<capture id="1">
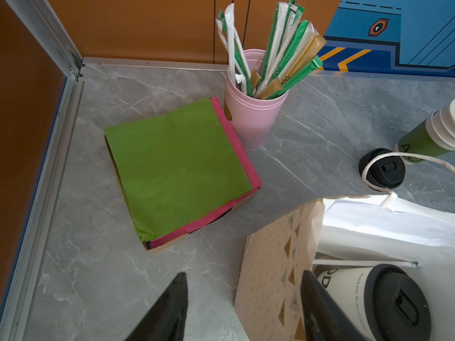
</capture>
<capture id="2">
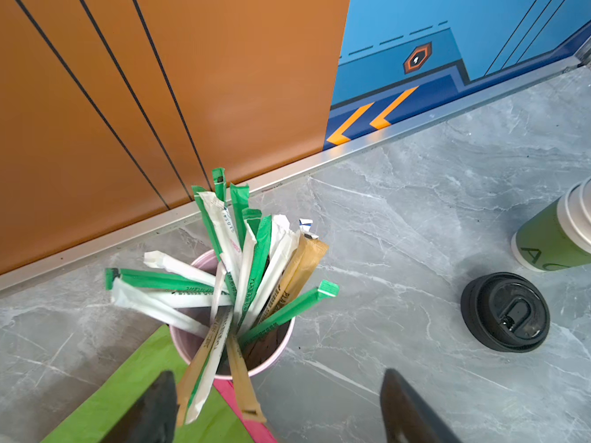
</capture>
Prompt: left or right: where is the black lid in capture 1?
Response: Right.

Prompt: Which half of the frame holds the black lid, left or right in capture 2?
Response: Right.

